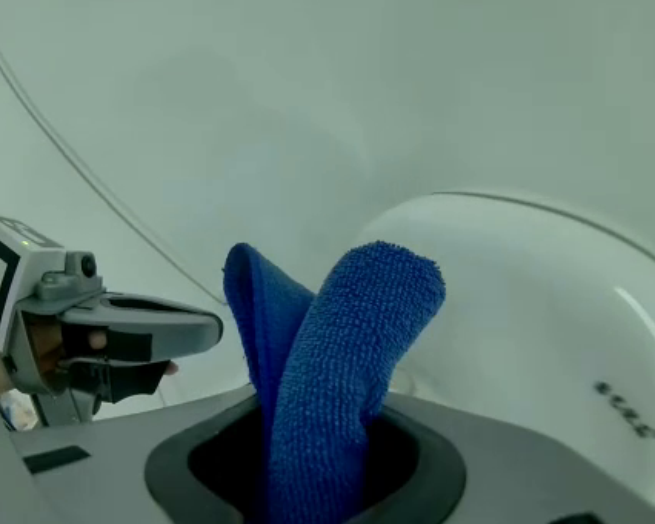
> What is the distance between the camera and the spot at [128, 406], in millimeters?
591 millimeters.
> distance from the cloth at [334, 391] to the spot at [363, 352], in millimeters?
15 millimeters.
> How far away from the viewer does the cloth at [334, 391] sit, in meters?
0.062 meters.
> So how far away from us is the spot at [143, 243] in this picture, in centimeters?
50.6 centimeters.
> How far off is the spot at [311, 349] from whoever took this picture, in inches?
2.8 inches.
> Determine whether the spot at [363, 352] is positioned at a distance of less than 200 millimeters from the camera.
Yes.
